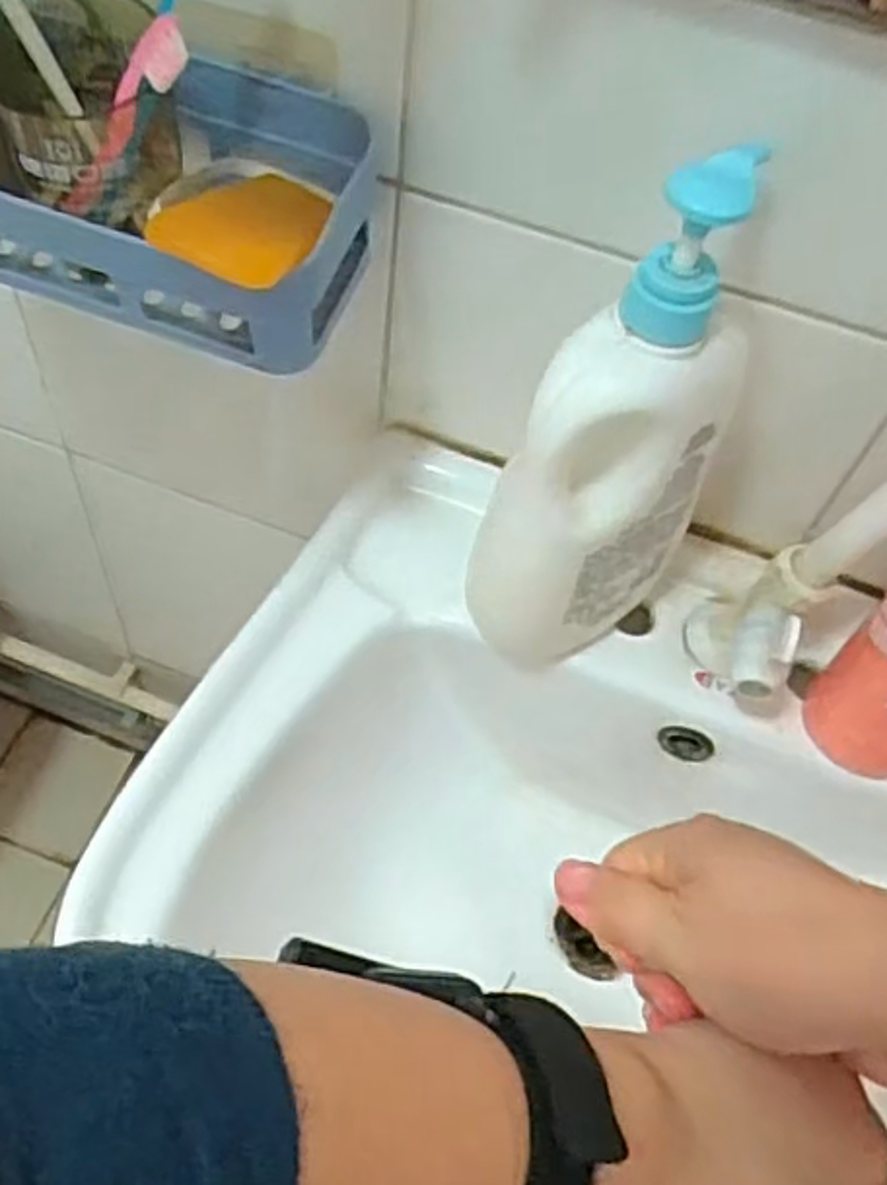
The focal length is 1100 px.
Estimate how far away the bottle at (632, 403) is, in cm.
49.8
